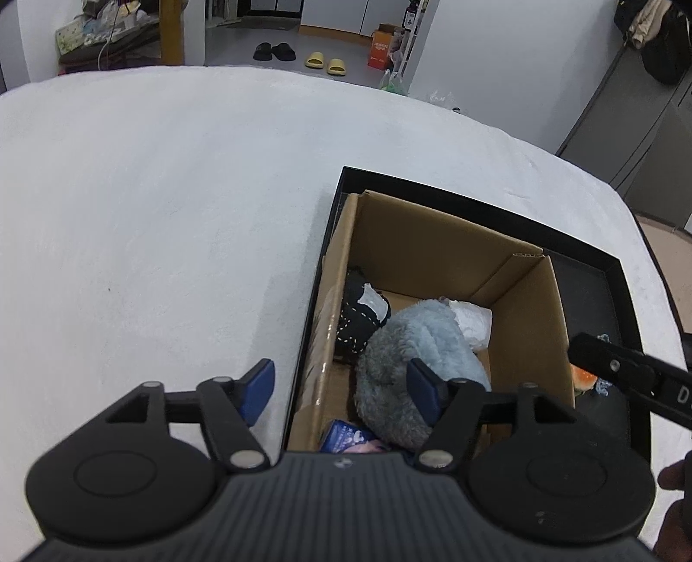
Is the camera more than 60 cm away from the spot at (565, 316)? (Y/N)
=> N.
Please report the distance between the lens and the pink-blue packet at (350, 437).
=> 17.2 cm.
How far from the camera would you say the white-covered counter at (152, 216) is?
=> 27.4 cm.
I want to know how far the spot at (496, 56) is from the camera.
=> 102.1 cm.
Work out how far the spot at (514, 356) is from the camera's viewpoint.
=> 21.2 cm.
